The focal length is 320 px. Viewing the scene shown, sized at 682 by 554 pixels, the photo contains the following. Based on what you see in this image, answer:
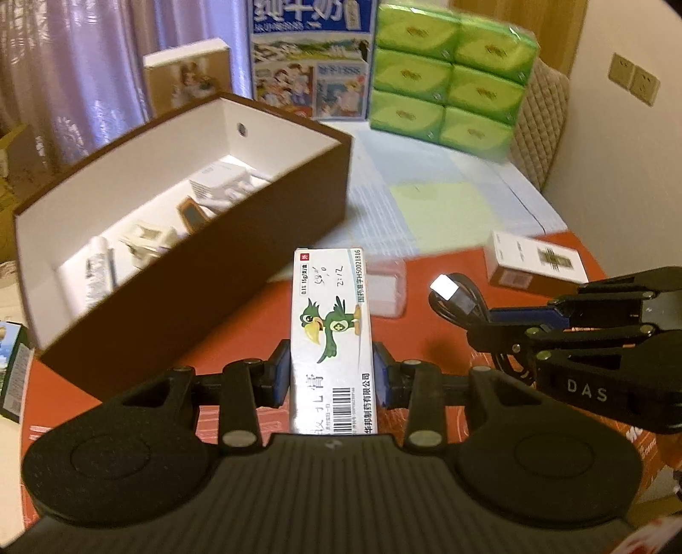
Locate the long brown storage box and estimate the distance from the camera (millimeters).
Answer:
[256, 239], 272 millimeters

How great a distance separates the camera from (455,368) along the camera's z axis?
0.273 m

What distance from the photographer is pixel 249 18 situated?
0.391 metres

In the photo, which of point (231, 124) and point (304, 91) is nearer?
point (231, 124)

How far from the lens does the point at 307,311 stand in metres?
0.152

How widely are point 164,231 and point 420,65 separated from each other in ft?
1.492

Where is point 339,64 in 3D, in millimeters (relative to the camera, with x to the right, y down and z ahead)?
(12, -367, 483)

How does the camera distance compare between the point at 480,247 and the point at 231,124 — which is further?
the point at 231,124

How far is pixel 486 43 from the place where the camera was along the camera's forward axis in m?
0.359

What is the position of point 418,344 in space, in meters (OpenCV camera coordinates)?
(0.082, 0.071, 0.290)

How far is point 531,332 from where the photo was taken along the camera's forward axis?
0.466 ft

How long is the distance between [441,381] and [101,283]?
357 mm

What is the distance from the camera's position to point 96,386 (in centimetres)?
19.0

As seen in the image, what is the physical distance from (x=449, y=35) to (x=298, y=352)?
0.504 metres

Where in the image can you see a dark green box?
[13,375]

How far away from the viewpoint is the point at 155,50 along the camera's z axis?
91.7 centimetres

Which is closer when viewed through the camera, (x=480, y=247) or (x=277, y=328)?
(x=277, y=328)

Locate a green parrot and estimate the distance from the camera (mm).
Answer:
(331, 324), 148 mm

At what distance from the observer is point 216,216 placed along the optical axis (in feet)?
0.715

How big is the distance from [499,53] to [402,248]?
14.33 inches
